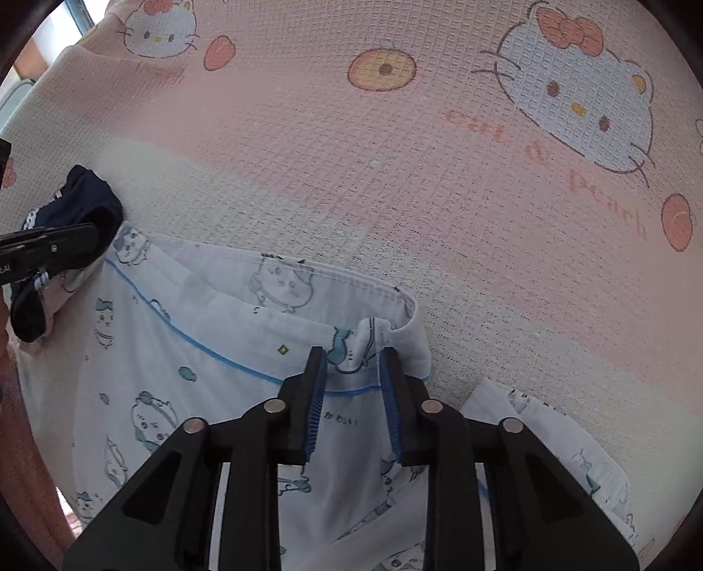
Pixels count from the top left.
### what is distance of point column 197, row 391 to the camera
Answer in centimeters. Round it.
The depth is 12 cm.

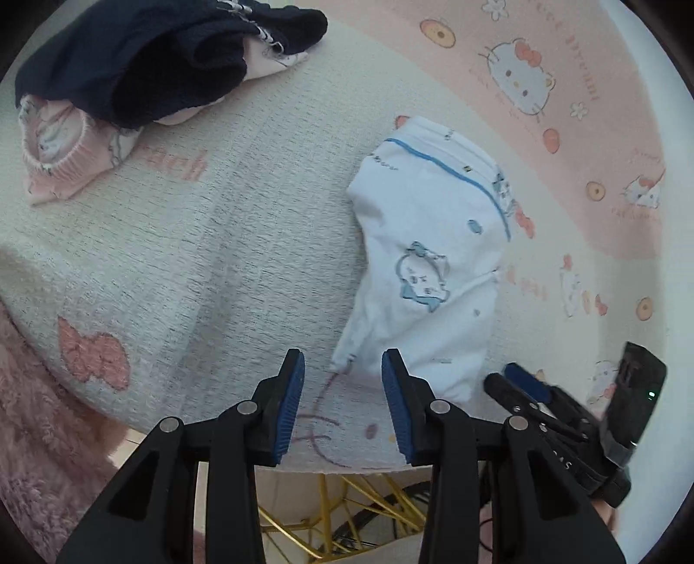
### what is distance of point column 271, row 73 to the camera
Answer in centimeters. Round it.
The depth is 15 cm.

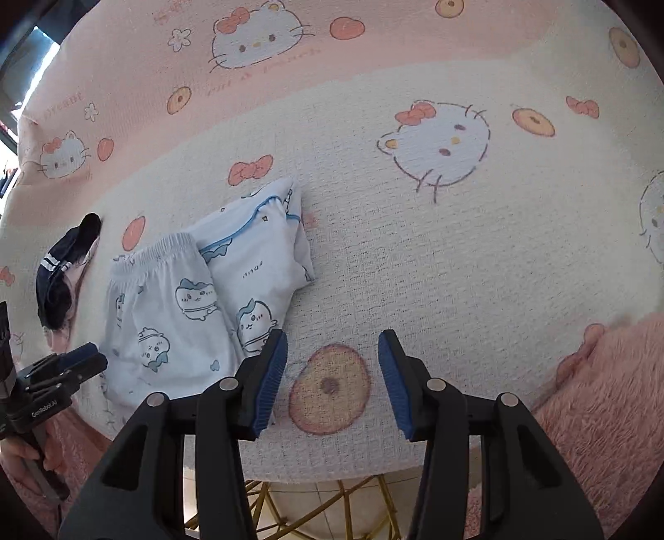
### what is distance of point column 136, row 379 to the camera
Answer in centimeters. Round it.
The depth is 16 cm.

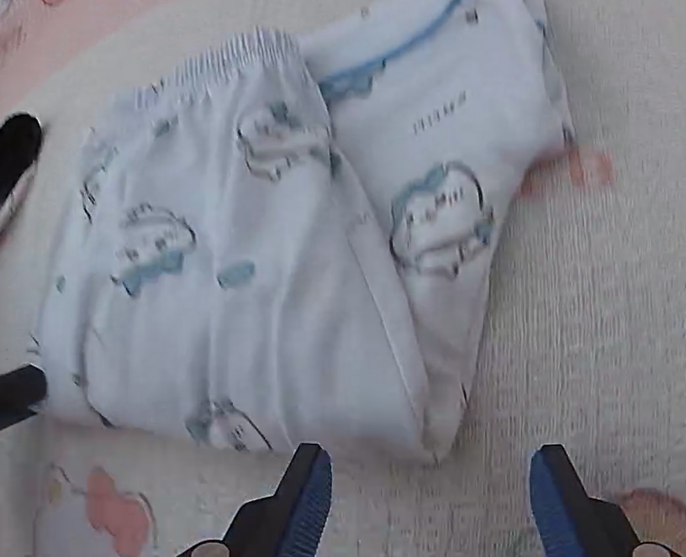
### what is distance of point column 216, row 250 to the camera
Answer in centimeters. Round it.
The depth is 16 cm.

